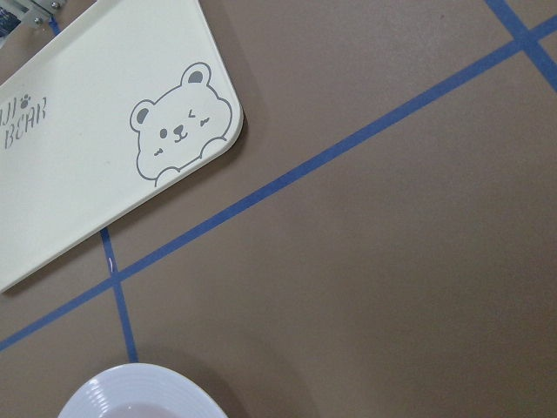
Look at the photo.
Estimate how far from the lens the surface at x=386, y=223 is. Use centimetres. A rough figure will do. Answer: About 29 centimetres.
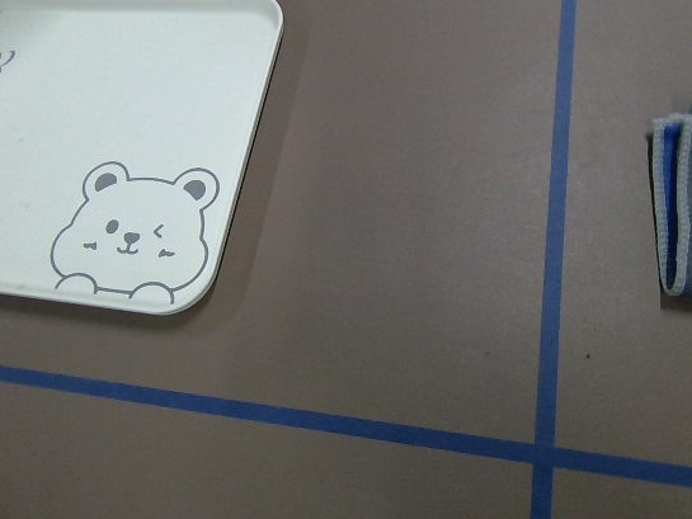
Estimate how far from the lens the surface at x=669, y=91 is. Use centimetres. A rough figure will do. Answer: About 38 centimetres.
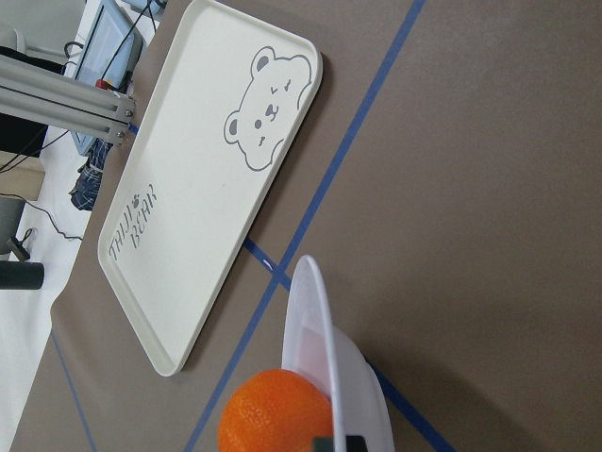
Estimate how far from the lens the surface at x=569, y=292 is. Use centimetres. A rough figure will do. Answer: About 24 centimetres.
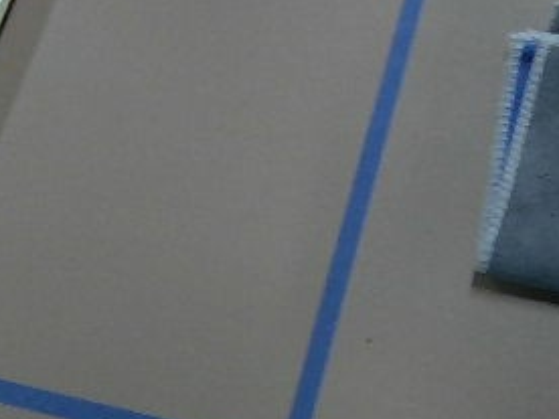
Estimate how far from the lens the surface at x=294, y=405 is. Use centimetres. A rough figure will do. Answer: About 40 centimetres.
